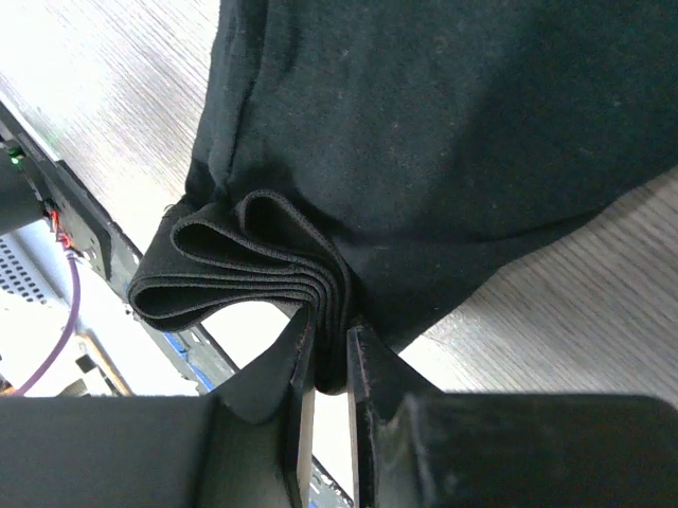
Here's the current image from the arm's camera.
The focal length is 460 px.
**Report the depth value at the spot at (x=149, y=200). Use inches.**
Approximately 10.0 inches

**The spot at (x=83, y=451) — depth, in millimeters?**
Approximately 31 millimeters

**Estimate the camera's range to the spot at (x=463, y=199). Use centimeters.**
Approximately 10.3 centimeters

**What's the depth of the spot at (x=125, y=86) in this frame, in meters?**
Approximately 0.206 meters

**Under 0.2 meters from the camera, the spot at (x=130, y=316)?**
No

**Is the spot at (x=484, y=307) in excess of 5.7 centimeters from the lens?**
Yes

